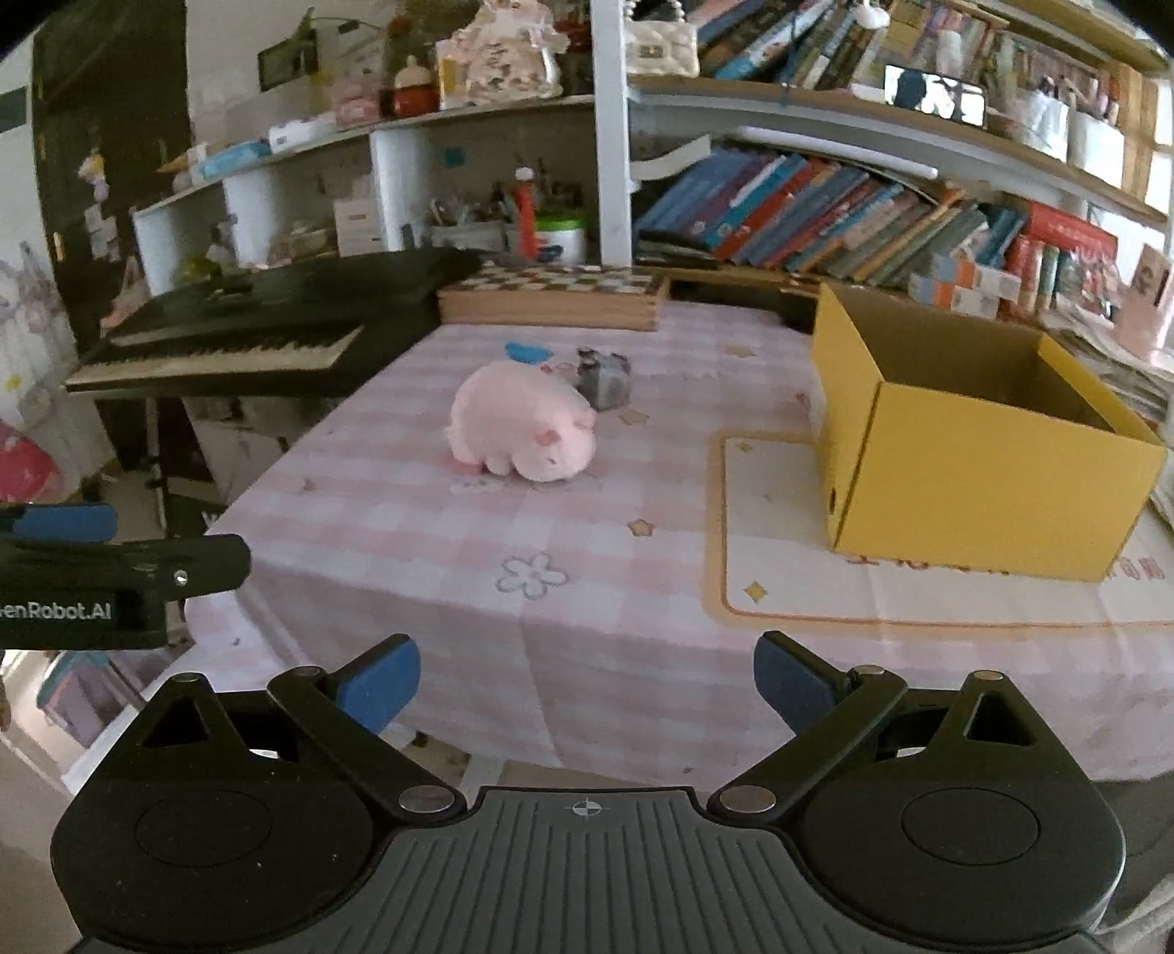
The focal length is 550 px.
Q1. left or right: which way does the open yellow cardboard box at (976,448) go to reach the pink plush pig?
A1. Left.

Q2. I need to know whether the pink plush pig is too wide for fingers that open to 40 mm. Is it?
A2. Yes.

